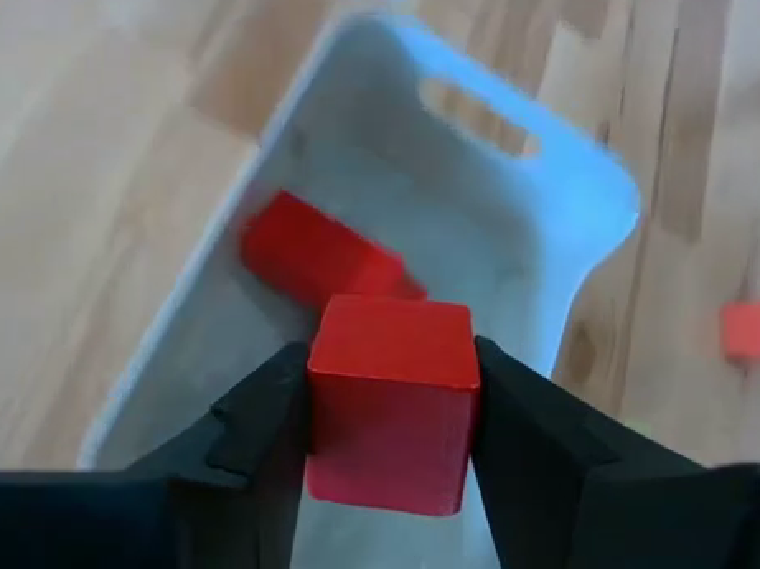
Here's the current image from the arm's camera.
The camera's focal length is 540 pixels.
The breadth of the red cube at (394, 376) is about 1.1 in.
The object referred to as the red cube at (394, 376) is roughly 1.5 in long.
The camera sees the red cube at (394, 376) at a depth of 3.4 in.
